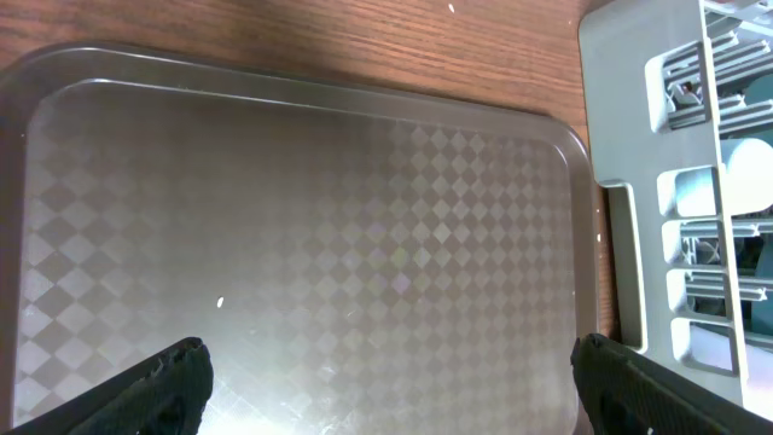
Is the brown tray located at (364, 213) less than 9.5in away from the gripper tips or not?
Yes

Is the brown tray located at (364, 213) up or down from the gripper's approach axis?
Down

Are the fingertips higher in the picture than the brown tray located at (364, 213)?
No

